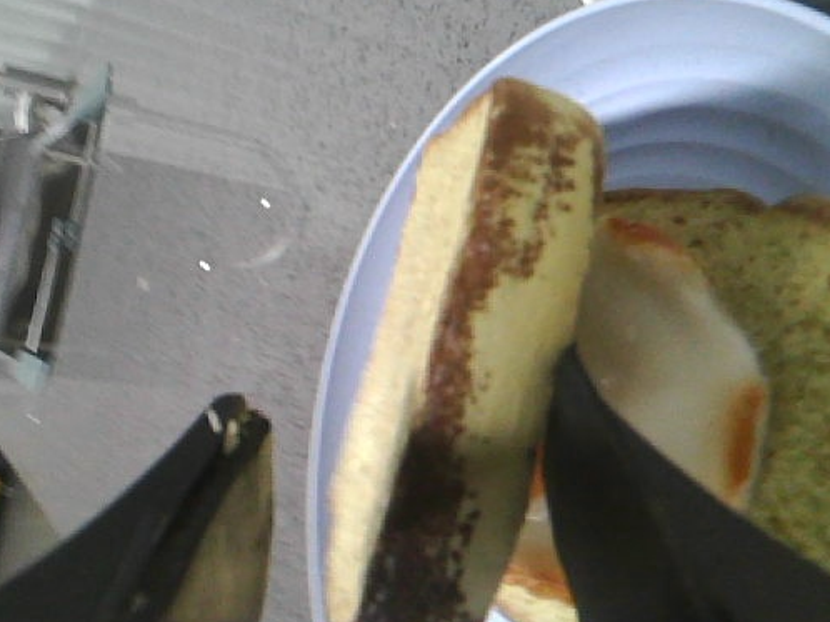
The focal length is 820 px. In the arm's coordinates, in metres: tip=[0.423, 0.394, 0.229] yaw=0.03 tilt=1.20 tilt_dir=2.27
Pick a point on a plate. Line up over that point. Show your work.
Plate: pixel (714, 87)
Spot straight below the gripper: (405, 451)
Gap right in the picture ≈ 0.000 m
Gap up in the picture ≈ 0.095 m
Picture right, in the arm's axes = (cos(yaw), sin(yaw)) = (cos(0.03), sin(0.03)) = (1.000, 0.030)
Picture up, in the arm's axes = (-sin(yaw), cos(yaw)) = (-0.030, 1.000)
Move = gap right · picture right + gap up · picture up = 0.000 · (1.000, 0.030) + 0.095 · (-0.030, 1.000) = (-0.003, 0.095) m
Target = tip + move = (0.423, 0.394) + (-0.003, 0.095) = (0.420, 0.489) m
Length of the move = √((-0.003)² + 0.095²) = 0.095 m
Already lined up (within 0.02 m)? 0.095 ≥ 0.02, so no
